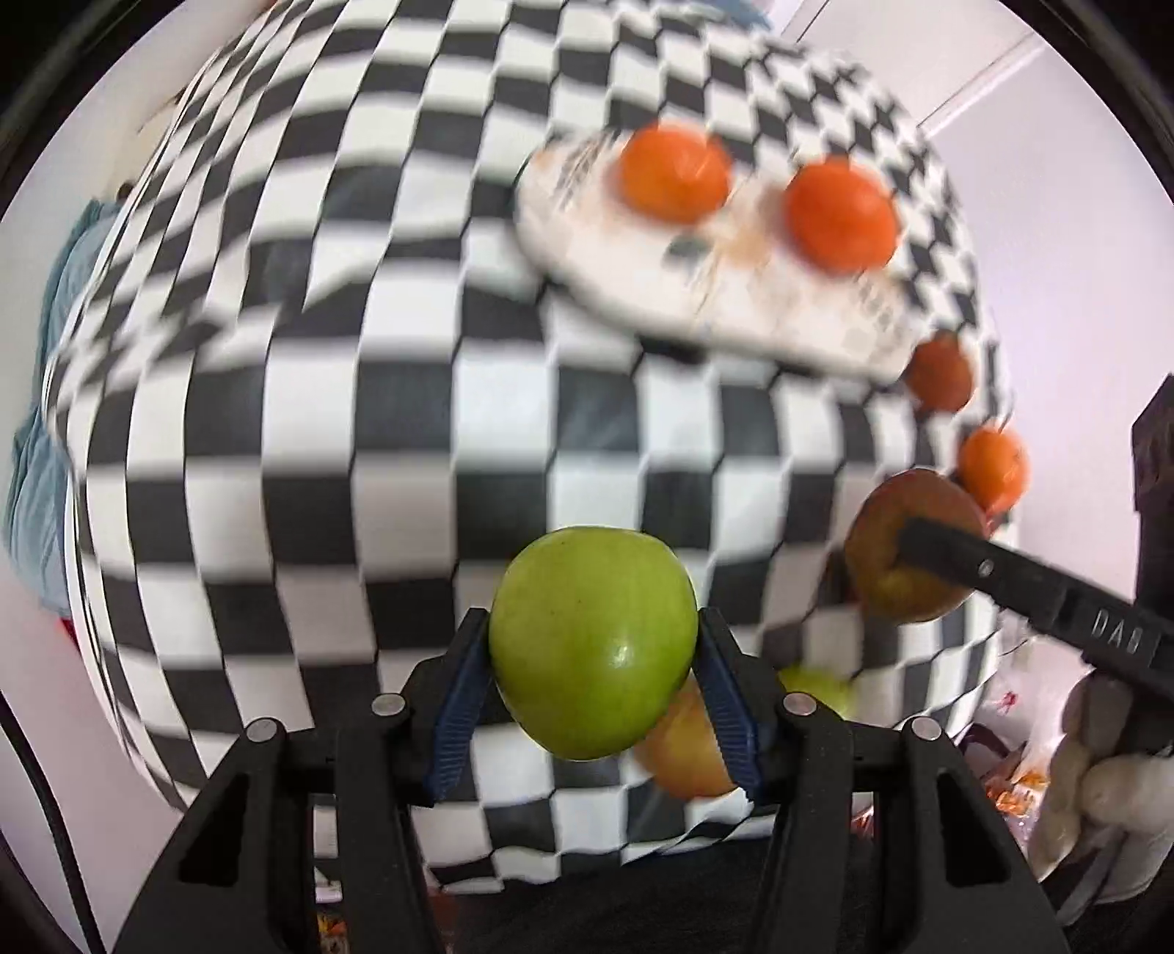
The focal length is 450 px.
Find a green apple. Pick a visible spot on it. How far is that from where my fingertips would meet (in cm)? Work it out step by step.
Where the fingertips would meet: pixel (588, 616), depth ≈ 13.1 cm
Green apple: pixel (593, 621), depth ≈ 9.3 cm
Ahead = object depth - fingertip depth = 9.3 - 13.1 = -3.8 cm
Right of the fingertips ≈ 0.1 cm
Down from the fingertips ≈ -0.9 cm
Straight-line distance = sqrt(ahead^2 + right^2 + down^2) = sqrt((-3.8)^2 + 0.1^2 + (-0.9)^2) = 3.9 cm
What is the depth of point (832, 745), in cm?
6.1
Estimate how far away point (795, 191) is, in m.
0.227
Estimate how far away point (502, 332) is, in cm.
20.5
